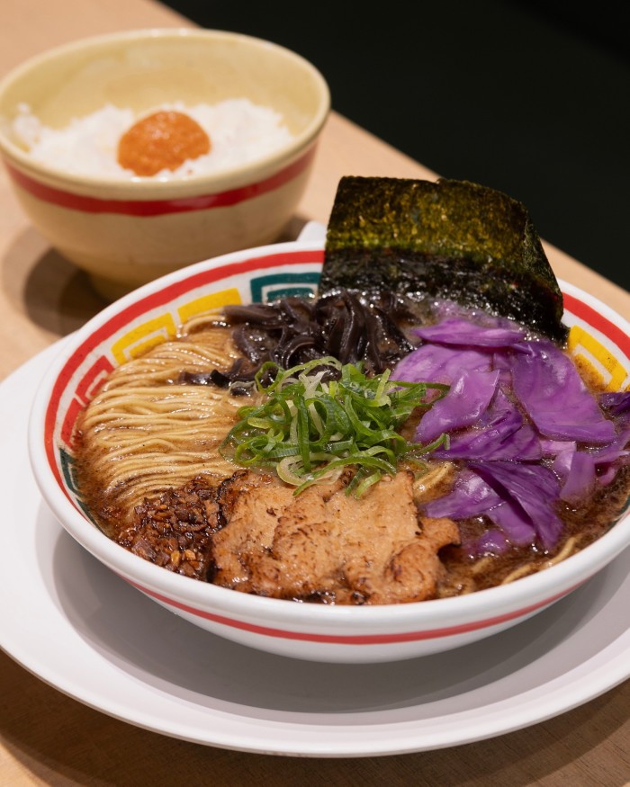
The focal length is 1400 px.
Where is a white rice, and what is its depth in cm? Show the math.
Position in the image: (110, 122)
Edge pixels: (18, 141), (288, 133)
Size in the image = sqrt((288 - 18)^2 + (141 - 133)^2) = 270 px
Real size: about 11.8 cm
Distance from the camera = focal length * real size / size in the image = 1400 * 11.8 / 270 = 61.2 cm
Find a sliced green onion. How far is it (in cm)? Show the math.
Position in the image: (330, 424)
Edge pixels: (228, 433), (445, 435)
Size in the image = sqrt((445 - 228)^2 + (435 - 433)^2) = 217 px
Real size: about 6.5 cm
Distance from the camera = focal length * real size / size in the image = 1400 * 6.5 / 217 = 41.9 cm
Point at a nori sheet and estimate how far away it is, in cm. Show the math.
Position in the image: (442, 248)
Edge pixels: (330, 216), (557, 282)
Size in the image = sqrt((557 - 330)^2 + (282 - 216)^2) = 236 px
Real size: about 8.2 cm
Distance from the camera = focal length * real size / size in the image = 1400 * 8.2 / 236 = 48.6 cm
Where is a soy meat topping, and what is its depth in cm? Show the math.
Position in the image: (297, 538)
Edge pixels: (124, 530), (456, 541)
Size in the image = sqrt((456 - 124)^2 + (541 - 530)^2) = 332 px
Real size: about 9.0 cm
Distance from the camera = focal length * real size / size in the image = 1400 * 9.0 / 332 = 38.0 cm
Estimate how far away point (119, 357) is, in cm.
46.2
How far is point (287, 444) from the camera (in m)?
0.41
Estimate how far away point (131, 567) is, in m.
0.36
